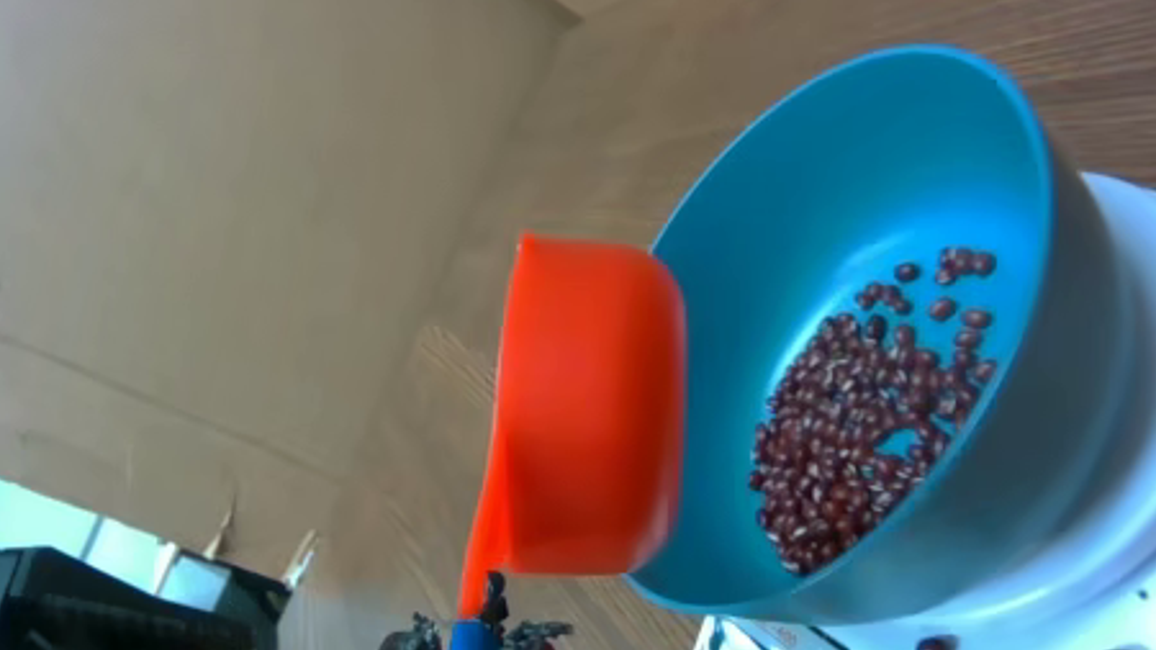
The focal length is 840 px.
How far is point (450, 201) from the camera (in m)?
0.979
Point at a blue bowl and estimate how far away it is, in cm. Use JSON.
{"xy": [895, 168], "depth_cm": 26.4}
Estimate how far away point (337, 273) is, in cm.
95.6
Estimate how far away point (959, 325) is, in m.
0.251
